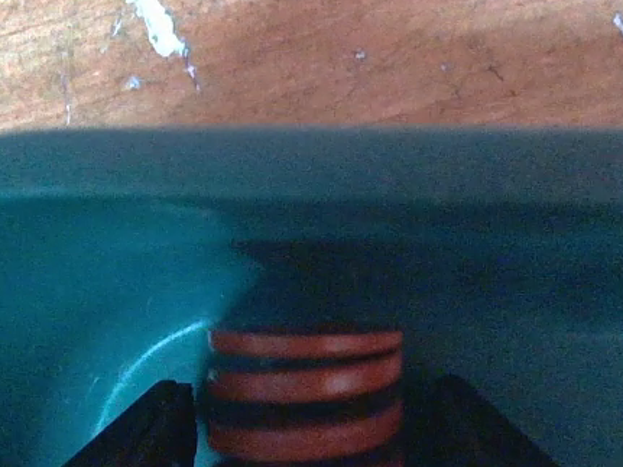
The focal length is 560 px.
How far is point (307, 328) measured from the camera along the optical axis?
89mm

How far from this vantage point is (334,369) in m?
0.078

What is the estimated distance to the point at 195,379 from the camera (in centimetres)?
10.2

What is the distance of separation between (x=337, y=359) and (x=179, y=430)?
28mm

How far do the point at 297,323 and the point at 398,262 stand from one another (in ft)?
0.069

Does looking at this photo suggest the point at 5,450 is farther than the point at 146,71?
No

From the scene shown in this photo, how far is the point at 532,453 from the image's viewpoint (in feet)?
0.220

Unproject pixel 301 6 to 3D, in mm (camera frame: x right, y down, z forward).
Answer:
(-2, -45, 110)

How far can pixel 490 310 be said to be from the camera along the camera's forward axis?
9.8cm

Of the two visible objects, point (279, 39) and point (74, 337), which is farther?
point (279, 39)

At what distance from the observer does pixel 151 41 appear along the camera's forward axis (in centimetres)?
11.5

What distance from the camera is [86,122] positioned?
0.116 meters

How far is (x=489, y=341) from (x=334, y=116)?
0.050m

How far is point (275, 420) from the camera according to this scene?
7.8 centimetres

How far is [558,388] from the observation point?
0.317ft

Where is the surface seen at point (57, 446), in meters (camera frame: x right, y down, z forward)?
(-0.045, 0.037, 0.099)

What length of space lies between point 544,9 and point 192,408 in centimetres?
9.6

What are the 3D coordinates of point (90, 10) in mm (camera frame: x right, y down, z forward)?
(-47, -48, 117)

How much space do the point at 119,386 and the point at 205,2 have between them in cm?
7.8

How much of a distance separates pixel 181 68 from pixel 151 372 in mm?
60
